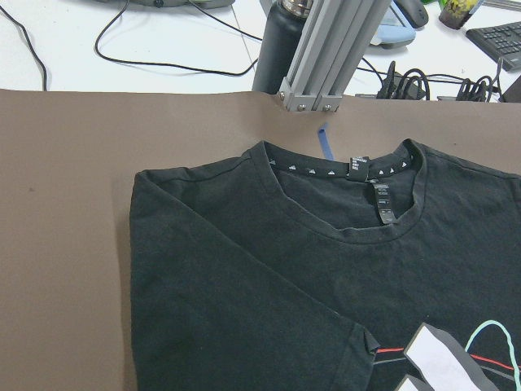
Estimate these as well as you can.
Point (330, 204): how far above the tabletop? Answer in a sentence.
Relative to the tabletop, the height of point (330, 204) is 0.000 metres.
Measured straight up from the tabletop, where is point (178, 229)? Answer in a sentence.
Point (178, 229) is 0.019 metres above the tabletop.
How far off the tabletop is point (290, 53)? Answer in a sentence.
Measured up from the tabletop, point (290, 53) is at 0.046 metres.
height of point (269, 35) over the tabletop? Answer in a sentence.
Measured up from the tabletop, point (269, 35) is at 0.051 metres.
